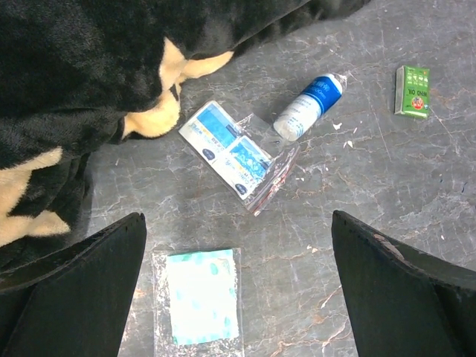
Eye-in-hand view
In camera coordinates, the small green box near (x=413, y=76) has a depth of 37.3 centimetres.
From the end effector fingertips to the white plastic bottle it is 22.1 centimetres.
The small green box is positioned to the gripper's right.
